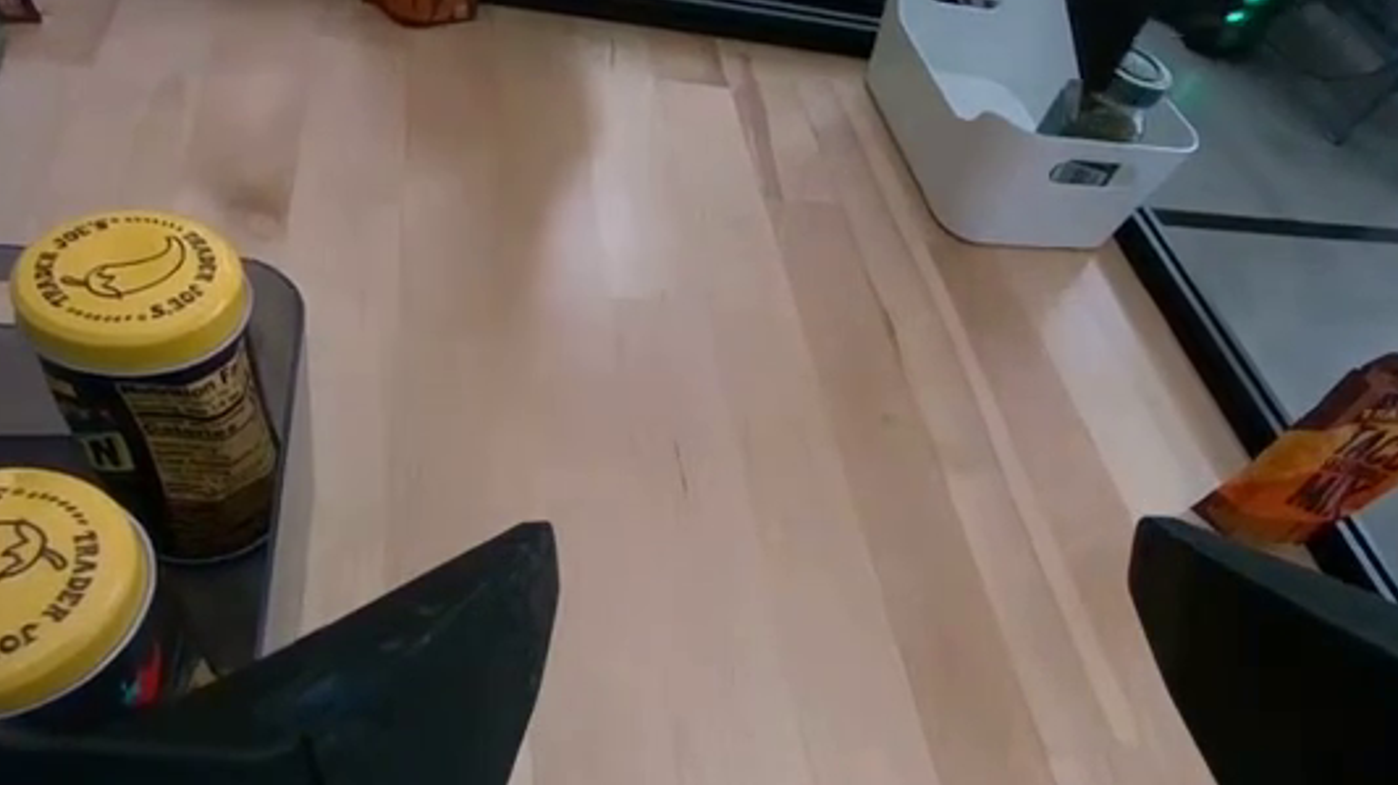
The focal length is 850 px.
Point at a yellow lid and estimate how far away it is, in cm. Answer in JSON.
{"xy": [35, 568], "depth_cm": 16.2}
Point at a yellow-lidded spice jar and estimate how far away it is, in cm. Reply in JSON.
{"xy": [129, 284], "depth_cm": 20.5}
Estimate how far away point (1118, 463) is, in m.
0.43
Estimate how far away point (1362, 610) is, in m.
0.08
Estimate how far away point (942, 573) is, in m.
0.36
